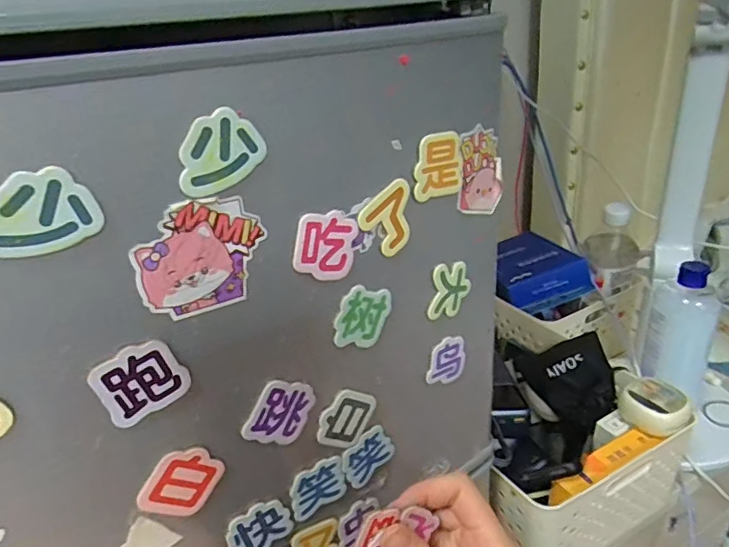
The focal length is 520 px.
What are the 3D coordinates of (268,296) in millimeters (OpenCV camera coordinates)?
(-44, 10, 237)

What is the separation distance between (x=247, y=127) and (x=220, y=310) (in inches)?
3.09

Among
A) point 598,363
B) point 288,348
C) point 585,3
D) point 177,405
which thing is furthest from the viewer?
point 585,3

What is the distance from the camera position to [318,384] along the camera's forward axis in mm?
272

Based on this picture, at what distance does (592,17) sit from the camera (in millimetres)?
836

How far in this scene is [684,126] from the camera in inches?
22.38

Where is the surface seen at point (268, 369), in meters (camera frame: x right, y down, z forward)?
(-0.046, 0.046, 0.251)

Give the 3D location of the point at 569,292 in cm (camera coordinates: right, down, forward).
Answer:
(27.5, 2.6, 70.1)

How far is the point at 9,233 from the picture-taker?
0.172m

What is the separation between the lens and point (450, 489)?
11.57 inches

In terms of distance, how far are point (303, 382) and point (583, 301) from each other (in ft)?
1.829

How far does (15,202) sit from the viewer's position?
0.171 meters

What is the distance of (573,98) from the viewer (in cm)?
89.2

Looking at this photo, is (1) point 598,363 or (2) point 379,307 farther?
(1) point 598,363

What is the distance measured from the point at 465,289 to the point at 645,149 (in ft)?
3.056

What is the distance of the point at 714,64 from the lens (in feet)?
1.715

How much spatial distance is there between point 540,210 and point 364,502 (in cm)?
81.7

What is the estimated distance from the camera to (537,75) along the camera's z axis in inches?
37.49

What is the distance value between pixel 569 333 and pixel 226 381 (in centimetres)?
54.8

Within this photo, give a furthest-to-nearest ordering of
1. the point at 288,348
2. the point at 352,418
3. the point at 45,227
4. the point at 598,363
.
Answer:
the point at 598,363 > the point at 352,418 > the point at 288,348 > the point at 45,227

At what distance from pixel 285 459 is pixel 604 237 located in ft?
1.945

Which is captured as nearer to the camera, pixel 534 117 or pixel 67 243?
pixel 67 243

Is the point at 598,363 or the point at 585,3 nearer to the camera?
the point at 598,363
